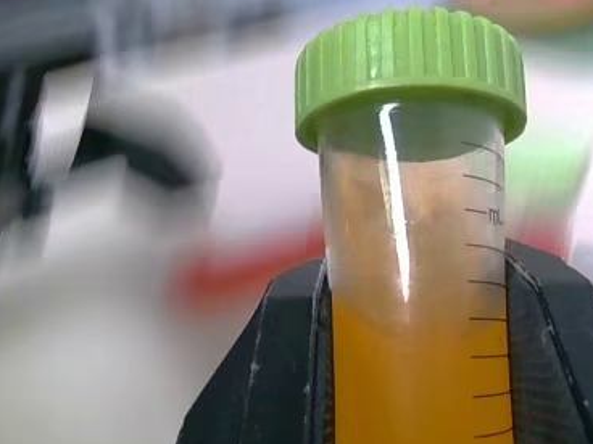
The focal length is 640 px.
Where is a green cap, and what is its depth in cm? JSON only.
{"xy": [413, 53], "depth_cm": 8.0}
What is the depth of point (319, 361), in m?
0.073
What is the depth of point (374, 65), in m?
0.080
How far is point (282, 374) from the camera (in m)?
0.069
